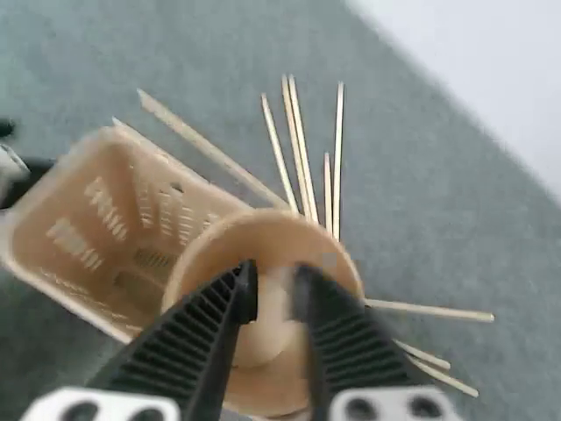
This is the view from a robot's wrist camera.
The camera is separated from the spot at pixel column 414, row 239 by 39.6cm.
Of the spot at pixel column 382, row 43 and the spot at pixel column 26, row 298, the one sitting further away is the spot at pixel column 382, row 43.
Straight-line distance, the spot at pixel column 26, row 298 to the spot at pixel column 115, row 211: 11.3cm.
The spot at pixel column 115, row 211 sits 26.0cm from the camera.
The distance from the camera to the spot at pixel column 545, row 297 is 40.7cm.
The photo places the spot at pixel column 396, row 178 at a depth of 41.9cm.
